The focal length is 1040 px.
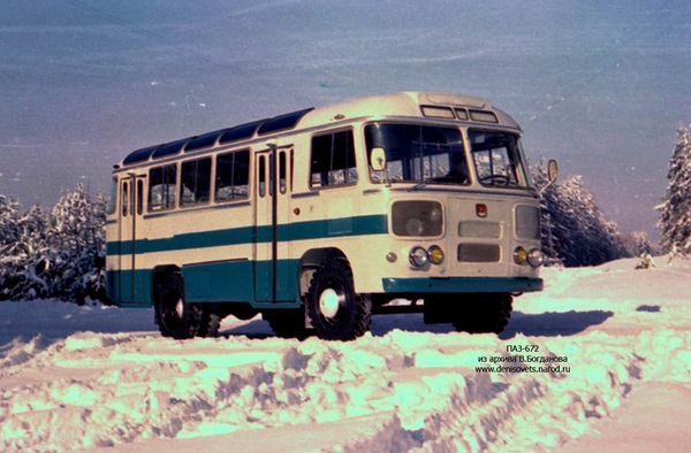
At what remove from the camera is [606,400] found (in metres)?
8.03

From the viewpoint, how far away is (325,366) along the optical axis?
9.21 meters

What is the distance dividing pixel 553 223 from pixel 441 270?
65.0 metres

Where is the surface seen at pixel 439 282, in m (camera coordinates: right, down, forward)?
(1.15, 0.69, 12.81)

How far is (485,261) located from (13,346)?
269 inches

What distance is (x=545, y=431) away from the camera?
22.2 ft

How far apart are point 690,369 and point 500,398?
3.09 metres

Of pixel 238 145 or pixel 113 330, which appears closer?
pixel 238 145

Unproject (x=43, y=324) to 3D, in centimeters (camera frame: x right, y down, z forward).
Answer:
(-662, 215, 2284)

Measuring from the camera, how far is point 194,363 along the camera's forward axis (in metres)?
9.23

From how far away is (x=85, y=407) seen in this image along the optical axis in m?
6.89

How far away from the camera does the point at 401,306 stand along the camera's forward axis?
13797mm

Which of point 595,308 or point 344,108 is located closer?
point 344,108

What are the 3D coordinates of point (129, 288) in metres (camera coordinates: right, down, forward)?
(-3.75, 1.07, 18.12)

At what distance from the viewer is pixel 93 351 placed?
13352 mm

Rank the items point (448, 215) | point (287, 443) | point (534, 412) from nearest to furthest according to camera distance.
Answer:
point (287, 443) → point (534, 412) → point (448, 215)

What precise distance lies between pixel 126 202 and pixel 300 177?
5.51 m

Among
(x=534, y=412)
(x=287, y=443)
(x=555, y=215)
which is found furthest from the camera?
(x=555, y=215)

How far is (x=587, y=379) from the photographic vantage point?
8734mm

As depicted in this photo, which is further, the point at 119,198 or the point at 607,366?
the point at 119,198

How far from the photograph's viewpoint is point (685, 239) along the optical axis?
201ft

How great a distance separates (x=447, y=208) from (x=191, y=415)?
22.2 ft

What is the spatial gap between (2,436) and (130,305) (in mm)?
12055
